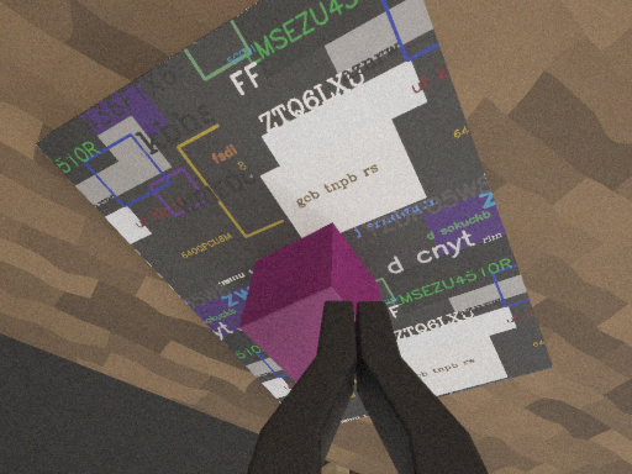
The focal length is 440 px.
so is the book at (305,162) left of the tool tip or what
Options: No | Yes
Yes
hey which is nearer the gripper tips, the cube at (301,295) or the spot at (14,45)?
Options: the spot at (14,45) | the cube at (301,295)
the cube at (301,295)
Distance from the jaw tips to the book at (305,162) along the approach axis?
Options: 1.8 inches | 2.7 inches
2.7 inches
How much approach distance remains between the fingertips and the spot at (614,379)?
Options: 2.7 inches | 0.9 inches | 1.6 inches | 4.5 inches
2.7 inches
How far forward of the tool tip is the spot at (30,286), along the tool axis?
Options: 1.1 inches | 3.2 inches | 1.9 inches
3.2 inches
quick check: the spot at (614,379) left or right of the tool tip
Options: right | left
right
